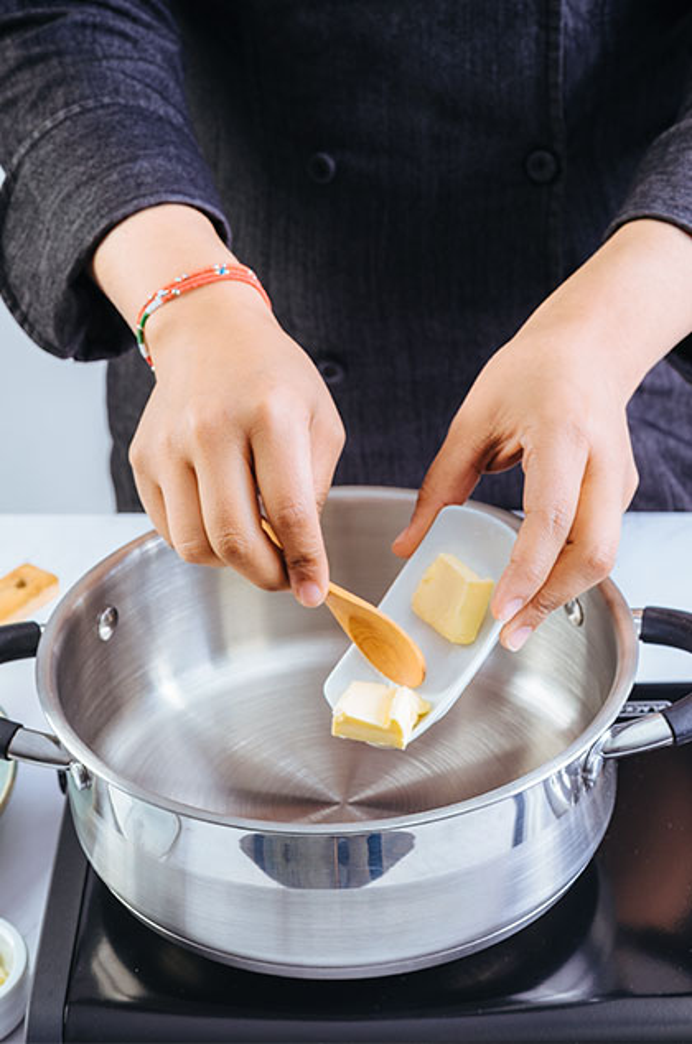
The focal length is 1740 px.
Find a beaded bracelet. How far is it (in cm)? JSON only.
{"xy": [193, 285], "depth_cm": 77.5}
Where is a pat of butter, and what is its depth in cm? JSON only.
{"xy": [378, 713], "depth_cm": 77.5}
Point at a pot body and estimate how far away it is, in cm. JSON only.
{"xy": [305, 796], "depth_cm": 80.3}
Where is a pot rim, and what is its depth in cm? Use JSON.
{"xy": [348, 827], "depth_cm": 64.5}
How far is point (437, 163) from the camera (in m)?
0.97
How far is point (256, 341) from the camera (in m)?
0.74
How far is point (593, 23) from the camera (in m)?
0.94
